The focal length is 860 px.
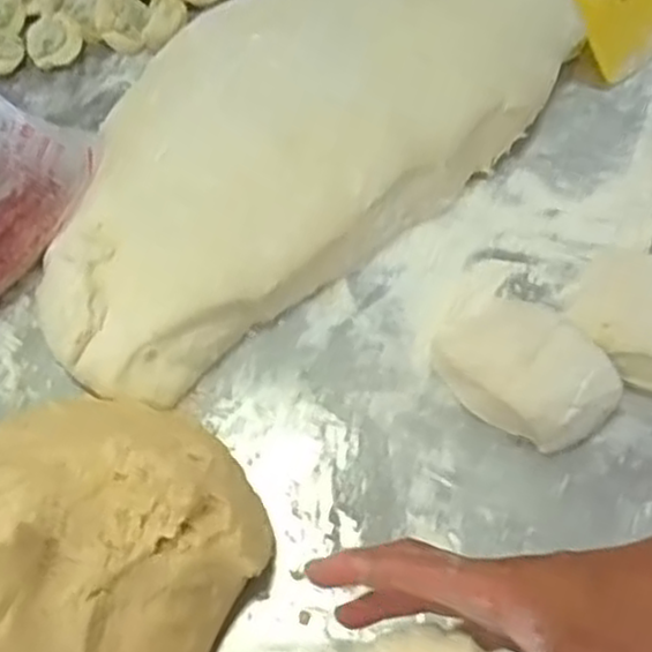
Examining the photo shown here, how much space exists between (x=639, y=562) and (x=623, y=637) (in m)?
0.042

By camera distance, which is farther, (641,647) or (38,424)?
(38,424)

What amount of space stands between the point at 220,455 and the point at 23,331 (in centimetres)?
21.1

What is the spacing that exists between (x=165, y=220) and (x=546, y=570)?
39.6cm

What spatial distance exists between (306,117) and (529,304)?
0.230m

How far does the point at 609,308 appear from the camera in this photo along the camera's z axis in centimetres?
62.7

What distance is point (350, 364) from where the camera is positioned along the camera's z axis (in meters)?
0.654

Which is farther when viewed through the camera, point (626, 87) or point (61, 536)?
point (626, 87)

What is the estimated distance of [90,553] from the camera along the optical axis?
0.499 meters

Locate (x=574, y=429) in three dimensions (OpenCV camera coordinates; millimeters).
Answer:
(172, 72, 598)

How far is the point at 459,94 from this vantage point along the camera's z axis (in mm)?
713

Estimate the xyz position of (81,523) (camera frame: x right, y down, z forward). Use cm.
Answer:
(-14.8, 12.0, 51.1)

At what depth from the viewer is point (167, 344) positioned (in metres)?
0.624

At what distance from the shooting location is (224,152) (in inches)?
26.47

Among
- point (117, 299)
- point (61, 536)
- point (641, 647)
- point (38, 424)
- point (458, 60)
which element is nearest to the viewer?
point (641, 647)

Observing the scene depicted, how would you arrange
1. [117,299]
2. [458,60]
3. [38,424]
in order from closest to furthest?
[38,424] < [117,299] < [458,60]

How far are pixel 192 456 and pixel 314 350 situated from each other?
150 millimetres

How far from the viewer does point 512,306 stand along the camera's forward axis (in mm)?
648

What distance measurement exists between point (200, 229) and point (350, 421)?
0.185 m

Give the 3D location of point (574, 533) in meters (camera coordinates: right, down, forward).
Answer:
(0.167, 0.140, 0.580)

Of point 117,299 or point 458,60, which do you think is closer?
point 117,299

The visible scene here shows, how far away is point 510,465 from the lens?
2.025ft

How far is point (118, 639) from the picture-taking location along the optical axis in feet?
1.619
